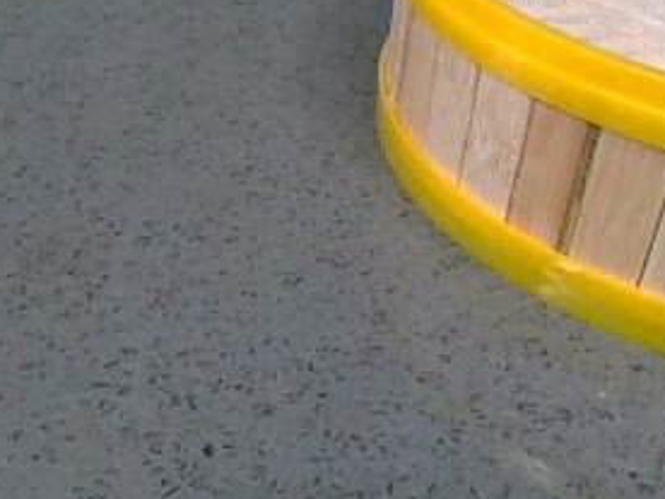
1. Depth of the surface at [83, 157] from the viewer, in centimetres?
27.5 centimeters
2. Depth of the surface at [581, 259] from the viewer, in centimetres?
23.1 centimeters
3. Depth of the surface at [516, 198] from the viewer, in centimetres?
23.7 centimeters
4. Depth of the surface at [283, 273] from the viewer, in centimetres?
24.2 centimeters
